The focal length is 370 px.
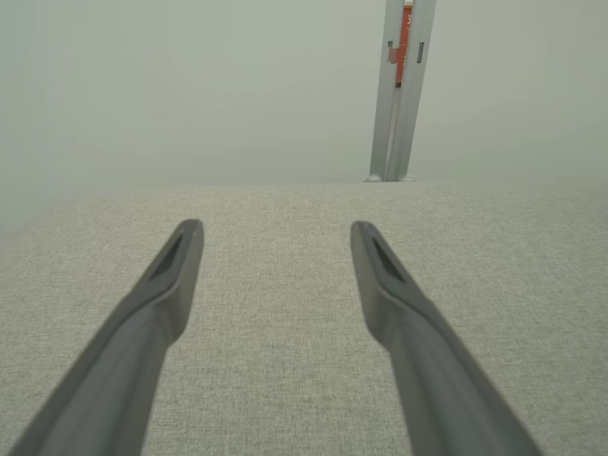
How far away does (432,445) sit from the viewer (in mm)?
65

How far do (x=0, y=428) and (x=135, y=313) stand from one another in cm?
21.6

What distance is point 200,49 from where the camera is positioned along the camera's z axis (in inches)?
25.42

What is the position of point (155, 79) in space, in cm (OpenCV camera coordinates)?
(-28.2, -28.4, 66.6)

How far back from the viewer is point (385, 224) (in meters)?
0.377

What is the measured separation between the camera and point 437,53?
673 millimetres

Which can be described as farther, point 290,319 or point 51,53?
point 51,53

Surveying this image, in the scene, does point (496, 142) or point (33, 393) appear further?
point (496, 142)

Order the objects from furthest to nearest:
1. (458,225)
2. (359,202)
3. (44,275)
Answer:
1. (359,202)
2. (458,225)
3. (44,275)

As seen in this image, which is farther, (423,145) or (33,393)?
(423,145)

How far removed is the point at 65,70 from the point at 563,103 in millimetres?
950

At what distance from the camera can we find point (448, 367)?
0.070 meters

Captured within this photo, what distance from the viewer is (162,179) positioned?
0.773 metres

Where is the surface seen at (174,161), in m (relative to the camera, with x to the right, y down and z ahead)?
(-0.275, -0.142, 0.758)

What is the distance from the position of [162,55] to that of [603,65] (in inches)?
31.77

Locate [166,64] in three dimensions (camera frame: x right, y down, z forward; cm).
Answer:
(-25.6, -30.6, 65.3)

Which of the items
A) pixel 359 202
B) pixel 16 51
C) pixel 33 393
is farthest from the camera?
pixel 16 51

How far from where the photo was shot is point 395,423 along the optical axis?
0.211 meters

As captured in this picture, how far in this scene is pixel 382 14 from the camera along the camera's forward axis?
64.0cm

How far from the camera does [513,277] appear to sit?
0.309 metres

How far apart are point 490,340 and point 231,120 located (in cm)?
60.7

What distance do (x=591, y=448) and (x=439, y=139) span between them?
643 millimetres

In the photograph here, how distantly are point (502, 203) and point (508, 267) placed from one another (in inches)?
5.03
